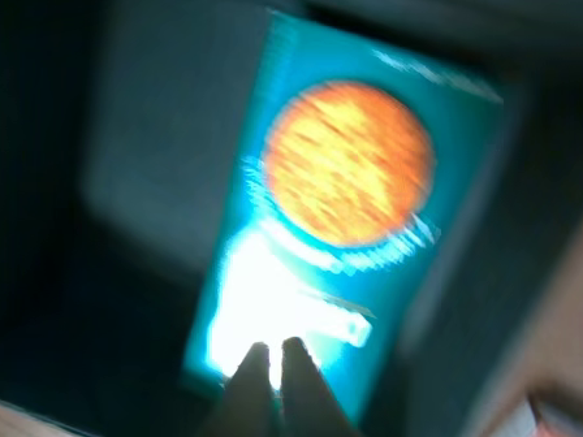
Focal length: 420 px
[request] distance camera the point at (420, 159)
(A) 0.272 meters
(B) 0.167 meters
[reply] (B)
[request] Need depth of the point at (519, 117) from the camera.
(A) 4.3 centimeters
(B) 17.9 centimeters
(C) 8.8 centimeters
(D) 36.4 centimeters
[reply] (B)
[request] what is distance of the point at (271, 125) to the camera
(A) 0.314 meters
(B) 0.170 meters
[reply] (B)
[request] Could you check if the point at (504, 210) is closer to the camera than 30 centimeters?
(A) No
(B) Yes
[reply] (B)
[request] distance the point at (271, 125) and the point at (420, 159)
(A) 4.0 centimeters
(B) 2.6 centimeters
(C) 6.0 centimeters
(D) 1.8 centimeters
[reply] (C)
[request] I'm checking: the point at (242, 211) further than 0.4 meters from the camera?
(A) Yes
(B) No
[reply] (B)
